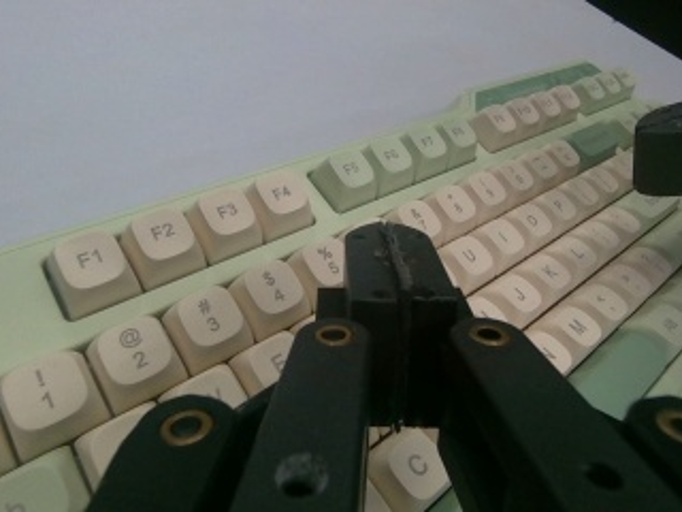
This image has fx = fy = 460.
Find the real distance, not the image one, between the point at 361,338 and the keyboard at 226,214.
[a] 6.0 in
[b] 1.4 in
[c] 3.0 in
c
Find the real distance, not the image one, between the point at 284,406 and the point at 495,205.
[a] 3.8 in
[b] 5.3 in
b
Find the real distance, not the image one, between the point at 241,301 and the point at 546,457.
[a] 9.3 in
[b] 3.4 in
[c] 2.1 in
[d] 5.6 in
b
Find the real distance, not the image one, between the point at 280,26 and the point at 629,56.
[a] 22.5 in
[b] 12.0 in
b
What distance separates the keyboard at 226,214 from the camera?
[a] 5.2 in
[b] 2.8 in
a
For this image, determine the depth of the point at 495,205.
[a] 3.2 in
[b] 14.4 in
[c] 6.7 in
c
